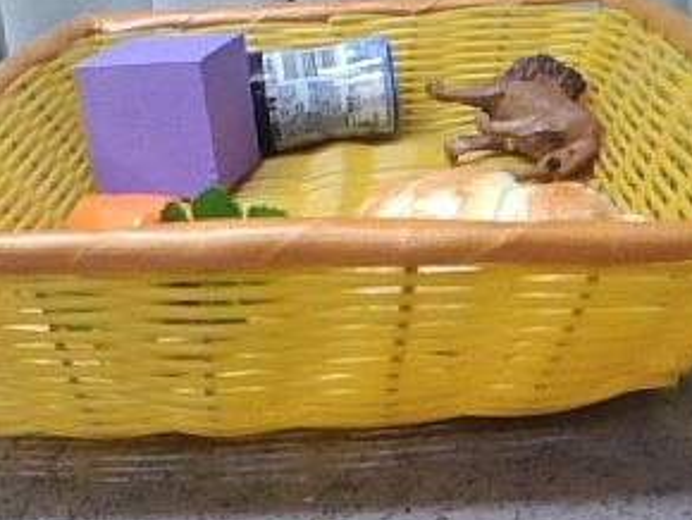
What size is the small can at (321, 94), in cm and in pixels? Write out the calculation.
Actual size ≈ 6.8 cm
Edge pixels: (253, 104), (394, 84)
Size in the image = √((394 - 253)² + (104 - 84)²) = 142 px
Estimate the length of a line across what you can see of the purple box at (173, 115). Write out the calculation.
Actual size ≈ 7.4 cm
Edge pixels: (87, 127), (251, 105)
Size in the image = √((251 - 87)² + (127 - 105)²) = 165 px
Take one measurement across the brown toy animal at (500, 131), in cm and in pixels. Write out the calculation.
Actual size ≈ 6.3 cm
Edge pixels: (447, 146), (588, 108)
Size in the image = √((588 - 447)² + (146 - 108)²) = 146 px
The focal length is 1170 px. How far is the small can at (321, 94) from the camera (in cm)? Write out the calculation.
Distance from the camera = focal length · actual size / size in the image = 1170 · 6.8 / 142 = 56.0 cm
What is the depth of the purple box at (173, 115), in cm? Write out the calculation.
Distance from the camera = focal length · actual size / size in the image = 1170 · 7.4 / 165 = 52.5 cm
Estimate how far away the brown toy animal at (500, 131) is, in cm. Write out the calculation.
Distance from the camera = focal length · actual size / size in the image = 1170 · 6.3 / 146 = 50.5 cm
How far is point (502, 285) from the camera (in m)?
0.261
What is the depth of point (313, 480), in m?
0.315
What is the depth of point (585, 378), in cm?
29.3
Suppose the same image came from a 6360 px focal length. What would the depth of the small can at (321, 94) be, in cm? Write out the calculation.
Distance from the camera = focal length · actual size / size in the image = 6360 · 6.8 / 142 = 304.6 cm
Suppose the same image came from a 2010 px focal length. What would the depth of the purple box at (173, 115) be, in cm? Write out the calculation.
Distance from the camera = focal length · actual size / size in the image = 2010 · 7.4 / 165 = 90.1 cm
